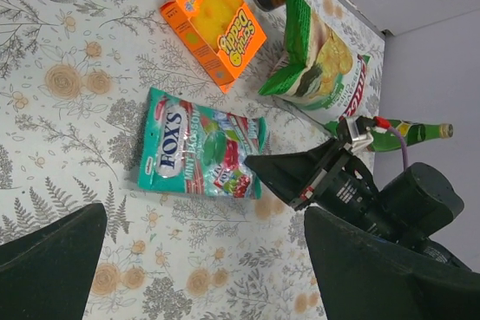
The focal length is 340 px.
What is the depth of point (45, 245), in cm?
9.6
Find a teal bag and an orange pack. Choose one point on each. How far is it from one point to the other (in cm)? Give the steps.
Teal bag: pixel (197, 146), depth ≈ 46.1 cm
Orange pack: pixel (210, 16), depth ≈ 46.7 cm
Offset in the image plane ≈ 18.0 cm
Depth offset = 46.7 − 46.1 = 0.6 cm
Straight-line distance = √(offset in the image plane² + depth offset²) = √(18.0² + 0.6²) = 18.0 cm
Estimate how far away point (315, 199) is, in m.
0.416
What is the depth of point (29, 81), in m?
0.364
